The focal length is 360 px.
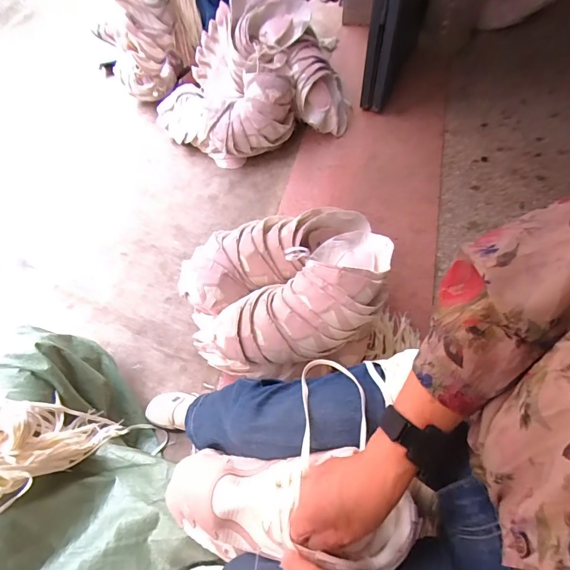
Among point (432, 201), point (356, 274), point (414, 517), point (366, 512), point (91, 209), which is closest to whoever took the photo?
point (366, 512)

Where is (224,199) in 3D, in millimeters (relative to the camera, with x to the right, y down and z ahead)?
(-213, -303, 1276)

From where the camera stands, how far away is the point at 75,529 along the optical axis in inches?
25.65

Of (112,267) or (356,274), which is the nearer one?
(356,274)

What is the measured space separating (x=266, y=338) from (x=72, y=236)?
0.962 metres

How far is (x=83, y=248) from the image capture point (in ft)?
4.047

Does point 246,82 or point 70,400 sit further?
point 246,82

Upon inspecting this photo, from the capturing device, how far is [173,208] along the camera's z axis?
50.51 inches

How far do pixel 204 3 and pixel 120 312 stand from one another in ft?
3.791

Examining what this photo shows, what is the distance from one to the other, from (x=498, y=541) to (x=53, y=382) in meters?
0.770

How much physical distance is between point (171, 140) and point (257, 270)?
0.957 meters

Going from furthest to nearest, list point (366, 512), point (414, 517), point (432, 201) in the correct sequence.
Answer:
1. point (432, 201)
2. point (414, 517)
3. point (366, 512)

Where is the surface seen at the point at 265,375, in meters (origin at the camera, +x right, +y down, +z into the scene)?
(-0.042, 0.197, 0.787)

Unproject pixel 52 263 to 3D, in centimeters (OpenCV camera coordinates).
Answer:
(-79.2, -7.4, 122.7)

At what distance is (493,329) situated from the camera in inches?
11.25

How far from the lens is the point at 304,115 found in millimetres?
1315

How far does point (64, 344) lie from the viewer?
0.825 metres

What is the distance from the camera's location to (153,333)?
1028 millimetres

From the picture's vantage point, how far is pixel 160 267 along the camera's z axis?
1157 mm

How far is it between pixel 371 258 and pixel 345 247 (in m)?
0.074

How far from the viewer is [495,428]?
10.57 inches

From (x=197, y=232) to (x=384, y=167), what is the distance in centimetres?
69.1

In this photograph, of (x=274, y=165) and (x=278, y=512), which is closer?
(x=278, y=512)
